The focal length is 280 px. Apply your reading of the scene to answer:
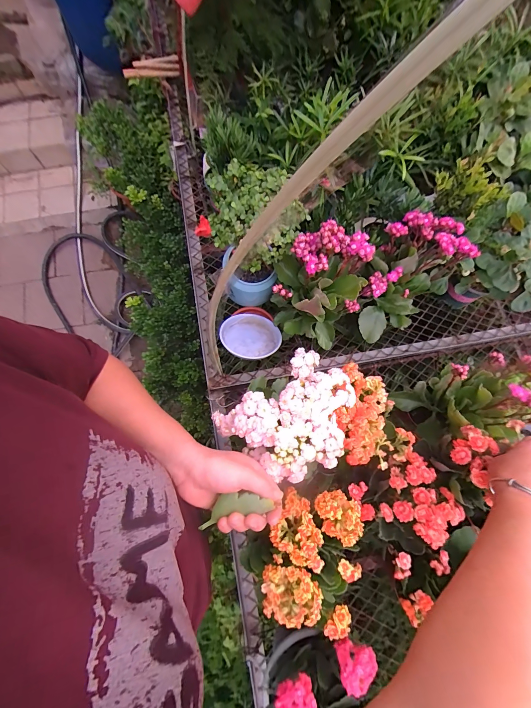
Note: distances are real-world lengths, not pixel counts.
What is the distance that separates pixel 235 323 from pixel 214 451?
1.366 ft

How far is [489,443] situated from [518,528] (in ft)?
0.469

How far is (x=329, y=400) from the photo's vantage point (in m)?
0.380

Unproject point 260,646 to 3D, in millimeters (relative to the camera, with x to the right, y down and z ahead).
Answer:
(-9, 554, 540)

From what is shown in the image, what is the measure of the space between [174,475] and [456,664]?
11.22 inches

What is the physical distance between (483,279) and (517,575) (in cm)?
54.7

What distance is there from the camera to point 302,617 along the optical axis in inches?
13.69

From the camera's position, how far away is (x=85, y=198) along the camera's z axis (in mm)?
1549

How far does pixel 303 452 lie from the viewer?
14.46 inches

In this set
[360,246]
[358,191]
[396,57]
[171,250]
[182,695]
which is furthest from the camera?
[171,250]

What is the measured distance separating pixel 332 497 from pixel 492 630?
20.8cm

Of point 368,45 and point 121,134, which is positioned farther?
point 121,134

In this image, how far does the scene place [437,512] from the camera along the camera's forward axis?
0.390 m

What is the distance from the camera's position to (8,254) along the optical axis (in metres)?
1.612

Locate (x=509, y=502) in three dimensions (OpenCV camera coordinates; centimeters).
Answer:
(26.0, 15.8, 30.4)

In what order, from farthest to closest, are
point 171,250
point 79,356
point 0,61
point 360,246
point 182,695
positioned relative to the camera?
point 0,61 → point 171,250 → point 360,246 → point 79,356 → point 182,695

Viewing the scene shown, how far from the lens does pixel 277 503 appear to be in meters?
0.335

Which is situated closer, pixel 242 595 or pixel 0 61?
pixel 242 595

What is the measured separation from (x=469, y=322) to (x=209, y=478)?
738mm

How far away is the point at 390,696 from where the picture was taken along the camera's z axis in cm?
21.2

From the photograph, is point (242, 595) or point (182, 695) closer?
point (182, 695)

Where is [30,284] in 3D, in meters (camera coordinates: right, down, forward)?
(-1.275, -0.379, 1.544)

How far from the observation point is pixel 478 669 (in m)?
0.204
